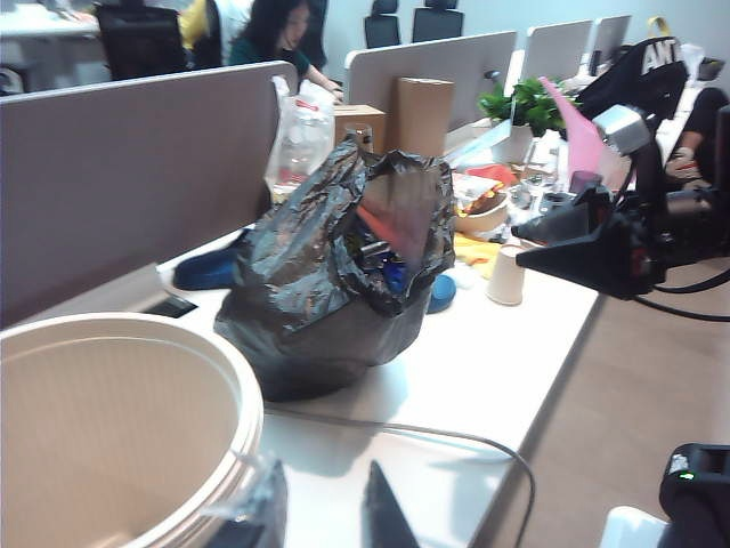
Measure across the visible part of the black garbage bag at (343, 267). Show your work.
True span: about 23.8 cm
Opposite edges: (284, 204), (412, 341)
Apparent span = sqrt((412 - 284)^2 + (341 - 204)^2) = 187 px
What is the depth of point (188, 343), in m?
0.437
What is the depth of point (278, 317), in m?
0.581
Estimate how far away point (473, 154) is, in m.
1.537
